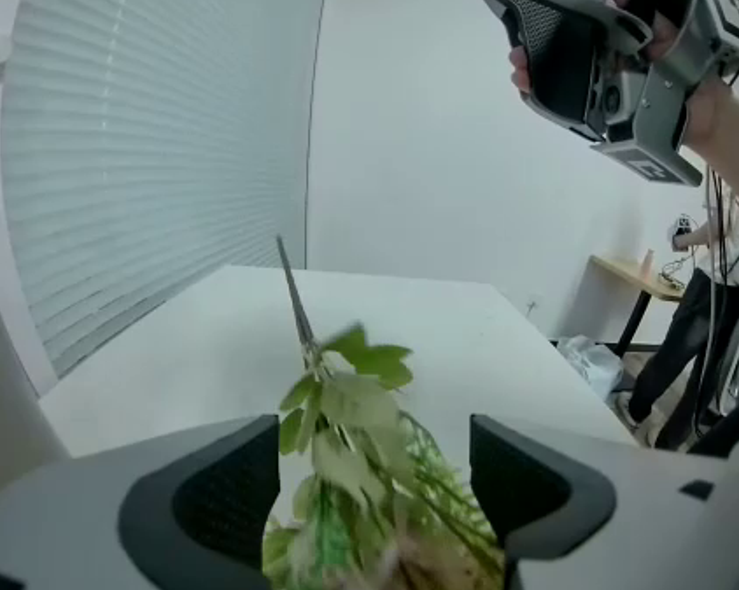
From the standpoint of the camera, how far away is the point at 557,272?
1.279 metres

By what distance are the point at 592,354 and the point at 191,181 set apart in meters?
1.813

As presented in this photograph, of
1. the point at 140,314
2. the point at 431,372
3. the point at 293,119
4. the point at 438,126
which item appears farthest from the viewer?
the point at 438,126

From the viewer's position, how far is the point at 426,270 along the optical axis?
1.273 metres

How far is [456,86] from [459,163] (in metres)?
0.364

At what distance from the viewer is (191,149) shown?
15.75 inches

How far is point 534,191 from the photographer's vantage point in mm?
1127

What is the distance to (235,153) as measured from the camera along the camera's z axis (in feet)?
1.789

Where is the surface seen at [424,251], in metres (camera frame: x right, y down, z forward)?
(0.264, -0.211, 1.237)

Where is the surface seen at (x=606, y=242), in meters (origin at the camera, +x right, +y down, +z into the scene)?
(1.390, -0.309, 1.212)

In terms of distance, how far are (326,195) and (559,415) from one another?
1.155 meters

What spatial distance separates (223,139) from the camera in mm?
488

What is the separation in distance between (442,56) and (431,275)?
1049 mm

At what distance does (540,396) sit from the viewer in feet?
0.794

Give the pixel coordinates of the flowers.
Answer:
(359, 548)

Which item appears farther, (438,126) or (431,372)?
(438,126)

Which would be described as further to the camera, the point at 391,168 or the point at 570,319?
the point at 570,319

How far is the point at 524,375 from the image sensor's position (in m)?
0.273
